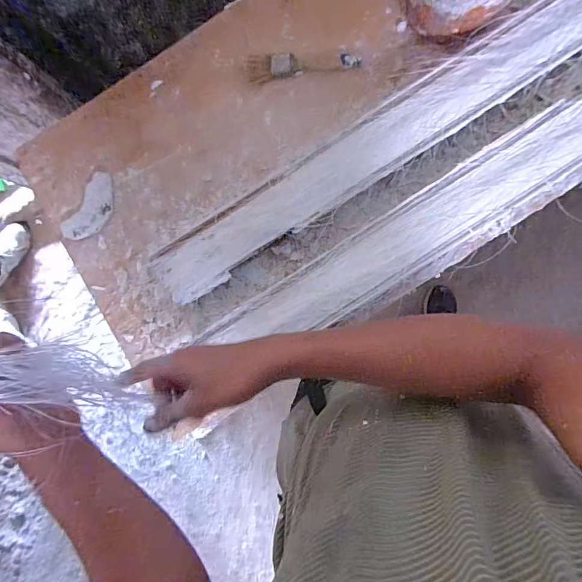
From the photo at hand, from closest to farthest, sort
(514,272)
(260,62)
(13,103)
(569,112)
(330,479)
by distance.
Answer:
(330,479) → (569,112) → (260,62) → (13,103) → (514,272)

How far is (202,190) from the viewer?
703 mm

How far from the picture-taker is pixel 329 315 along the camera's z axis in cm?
62.0

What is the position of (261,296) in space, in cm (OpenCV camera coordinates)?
(-4.6, 0.9, 63.8)

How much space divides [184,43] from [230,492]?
141.8 cm

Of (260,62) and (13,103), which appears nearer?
(260,62)

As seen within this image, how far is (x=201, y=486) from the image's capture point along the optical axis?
59.20 inches

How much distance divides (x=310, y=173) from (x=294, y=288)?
0.181 meters

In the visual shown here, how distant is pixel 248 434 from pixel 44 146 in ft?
3.780

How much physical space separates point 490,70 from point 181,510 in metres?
1.619

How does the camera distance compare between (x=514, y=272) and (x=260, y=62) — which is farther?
(x=514, y=272)

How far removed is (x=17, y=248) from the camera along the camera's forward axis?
1558mm

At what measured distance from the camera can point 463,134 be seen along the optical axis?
636 mm

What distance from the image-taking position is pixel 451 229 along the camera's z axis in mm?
617

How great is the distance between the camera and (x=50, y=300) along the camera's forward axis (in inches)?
61.38

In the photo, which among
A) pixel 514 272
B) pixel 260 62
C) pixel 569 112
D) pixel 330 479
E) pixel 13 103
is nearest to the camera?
pixel 330 479

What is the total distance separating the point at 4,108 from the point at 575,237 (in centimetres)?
176.6

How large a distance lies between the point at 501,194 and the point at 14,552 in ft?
6.628

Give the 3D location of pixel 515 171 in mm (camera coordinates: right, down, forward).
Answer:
(339, -181, 608)

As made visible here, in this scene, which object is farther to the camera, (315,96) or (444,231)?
(315,96)

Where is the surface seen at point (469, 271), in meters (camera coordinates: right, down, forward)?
(0.660, -0.072, 1.490)

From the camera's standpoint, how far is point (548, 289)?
1470 mm

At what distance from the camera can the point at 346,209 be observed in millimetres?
665
